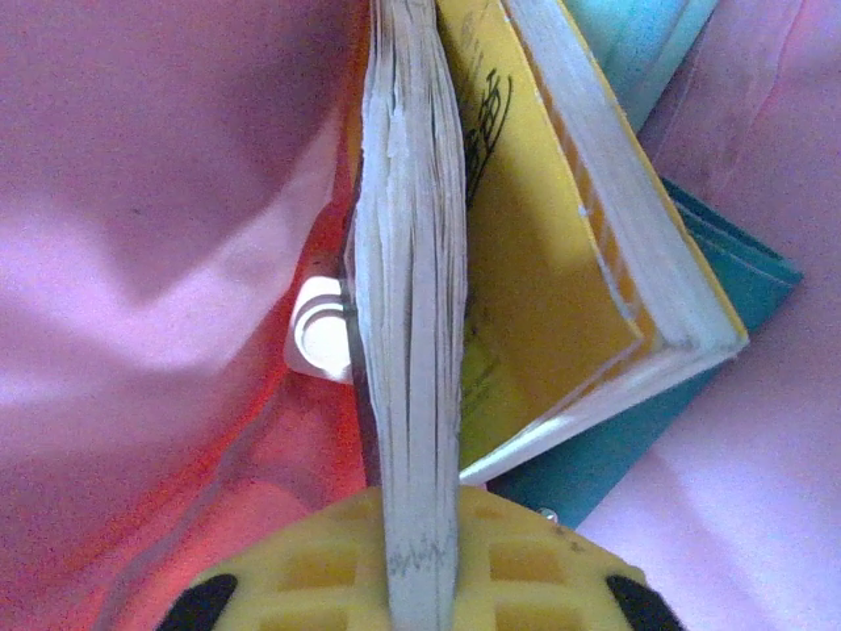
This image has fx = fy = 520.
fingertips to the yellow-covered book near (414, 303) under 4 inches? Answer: Yes
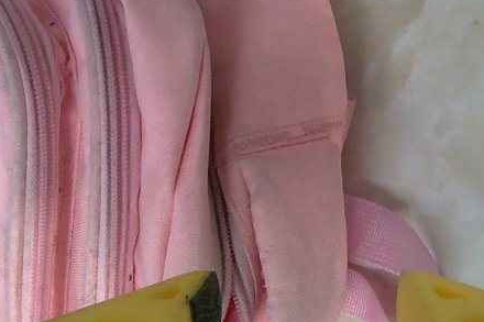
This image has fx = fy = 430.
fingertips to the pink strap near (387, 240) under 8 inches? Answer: Yes
